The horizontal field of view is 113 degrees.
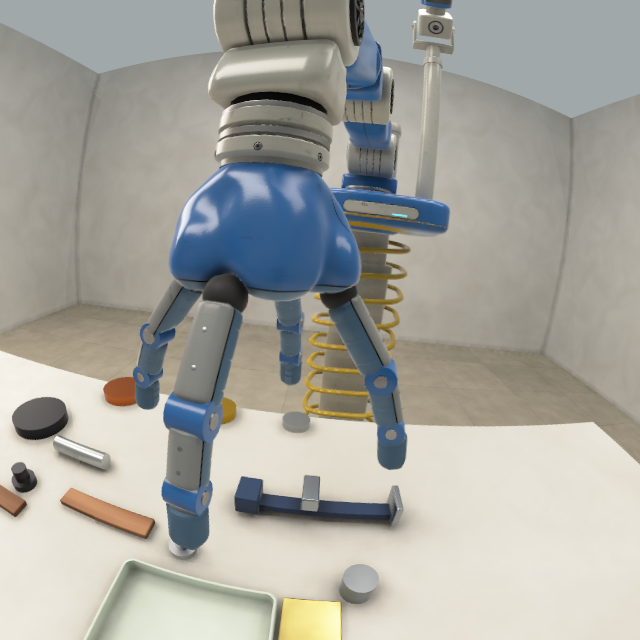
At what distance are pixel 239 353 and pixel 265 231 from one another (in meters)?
2.542

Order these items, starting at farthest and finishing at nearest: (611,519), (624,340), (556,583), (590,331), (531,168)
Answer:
1. (531,168)
2. (590,331)
3. (624,340)
4. (611,519)
5. (556,583)

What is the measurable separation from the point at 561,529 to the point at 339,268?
43.6 cm

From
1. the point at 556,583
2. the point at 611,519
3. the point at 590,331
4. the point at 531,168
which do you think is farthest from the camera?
the point at 531,168

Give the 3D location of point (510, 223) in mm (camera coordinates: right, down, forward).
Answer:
(2049, -1038, 2965)

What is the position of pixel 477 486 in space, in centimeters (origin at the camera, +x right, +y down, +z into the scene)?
(21.7, 23.0, 37.0)

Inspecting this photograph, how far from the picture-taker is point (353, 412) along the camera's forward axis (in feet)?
3.345

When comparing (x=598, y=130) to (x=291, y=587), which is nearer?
(x=291, y=587)

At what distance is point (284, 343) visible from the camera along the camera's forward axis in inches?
9.93

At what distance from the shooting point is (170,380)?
1969 millimetres

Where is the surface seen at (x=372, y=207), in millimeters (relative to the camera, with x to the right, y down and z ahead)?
(109, -234, 641)

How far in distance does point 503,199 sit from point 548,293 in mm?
1242

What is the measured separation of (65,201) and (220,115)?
2068mm

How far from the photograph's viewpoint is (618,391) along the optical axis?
2008 millimetres

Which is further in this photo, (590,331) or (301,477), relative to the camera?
(590,331)

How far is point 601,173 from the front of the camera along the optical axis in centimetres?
223.6

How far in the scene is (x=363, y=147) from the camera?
0.657m

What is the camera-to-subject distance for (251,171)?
12.7cm

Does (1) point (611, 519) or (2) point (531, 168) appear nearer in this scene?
(1) point (611, 519)

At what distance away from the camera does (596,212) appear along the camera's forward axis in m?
2.399

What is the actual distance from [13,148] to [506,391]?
5.002m

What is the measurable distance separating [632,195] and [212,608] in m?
3.709

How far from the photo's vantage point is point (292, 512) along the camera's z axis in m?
0.310
